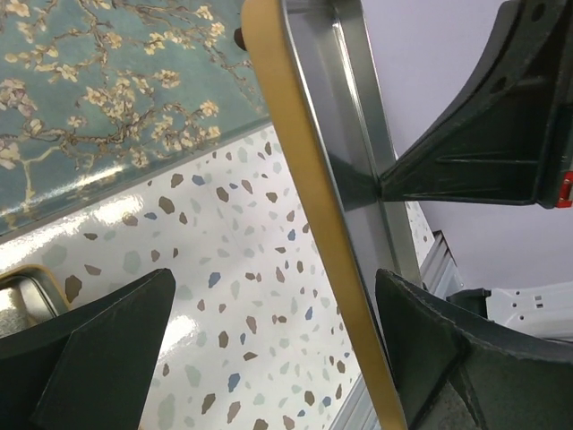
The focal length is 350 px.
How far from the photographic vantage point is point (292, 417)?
0.38 meters

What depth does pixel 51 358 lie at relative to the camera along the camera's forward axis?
0.07 m

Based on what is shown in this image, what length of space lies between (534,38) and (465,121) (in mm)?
44

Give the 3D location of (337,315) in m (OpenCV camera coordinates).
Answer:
(0.064, 0.136, 0.485)

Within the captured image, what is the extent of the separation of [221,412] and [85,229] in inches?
8.13

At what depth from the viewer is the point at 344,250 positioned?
0.390 feet

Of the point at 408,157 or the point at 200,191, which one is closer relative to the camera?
the point at 408,157

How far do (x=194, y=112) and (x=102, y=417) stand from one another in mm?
348

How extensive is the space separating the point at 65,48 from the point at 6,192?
140 millimetres

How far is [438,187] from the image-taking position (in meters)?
0.20

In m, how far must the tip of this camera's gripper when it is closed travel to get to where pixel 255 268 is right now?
0.26

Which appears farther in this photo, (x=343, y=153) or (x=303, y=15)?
(x=343, y=153)

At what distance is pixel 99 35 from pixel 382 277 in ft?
1.15

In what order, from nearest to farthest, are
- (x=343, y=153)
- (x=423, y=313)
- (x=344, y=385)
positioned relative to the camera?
(x=423, y=313)
(x=343, y=153)
(x=344, y=385)

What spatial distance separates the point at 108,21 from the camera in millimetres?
338

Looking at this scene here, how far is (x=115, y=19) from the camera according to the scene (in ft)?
1.13

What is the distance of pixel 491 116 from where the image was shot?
6.94 inches

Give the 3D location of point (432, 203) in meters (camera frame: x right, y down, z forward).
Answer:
(0.326, -0.033, 0.807)

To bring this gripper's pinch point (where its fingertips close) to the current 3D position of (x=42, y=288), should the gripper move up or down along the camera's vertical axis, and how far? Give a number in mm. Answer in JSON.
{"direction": "down", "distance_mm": 26}

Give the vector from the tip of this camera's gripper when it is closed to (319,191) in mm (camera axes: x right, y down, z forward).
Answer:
(17, -33, -37)

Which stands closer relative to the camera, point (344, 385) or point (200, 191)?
point (200, 191)

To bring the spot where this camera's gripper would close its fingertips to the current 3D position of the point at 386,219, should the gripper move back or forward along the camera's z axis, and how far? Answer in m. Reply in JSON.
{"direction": "forward", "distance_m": 0.066}

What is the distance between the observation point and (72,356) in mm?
79

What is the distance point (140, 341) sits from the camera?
4.48 inches

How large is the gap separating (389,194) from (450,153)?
40 millimetres

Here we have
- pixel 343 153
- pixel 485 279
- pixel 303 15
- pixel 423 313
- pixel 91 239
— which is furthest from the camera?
pixel 485 279

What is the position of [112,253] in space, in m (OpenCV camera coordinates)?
(-0.152, 0.030, 0.294)
